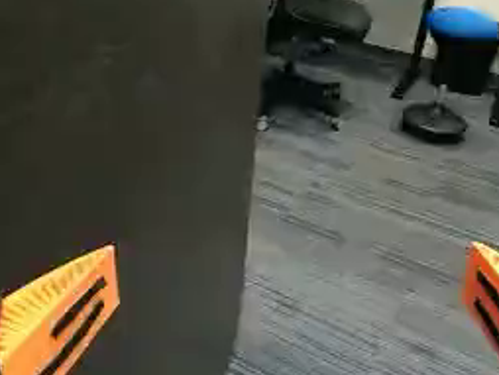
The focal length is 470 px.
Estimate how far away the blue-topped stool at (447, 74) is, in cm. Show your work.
Physical span ≈ 61.7 cm
Endpoints: (421, 139), (474, 9)
Span in the image = √((474 − 421)² + (139 − 9)²) = 140 px
Distance from the camera = focal length × physical span ÷ span in the image = 470 × 61.7 ÷ 140 = 207.1 cm
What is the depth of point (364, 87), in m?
2.802
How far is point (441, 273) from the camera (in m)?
1.478
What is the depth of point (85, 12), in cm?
27.8
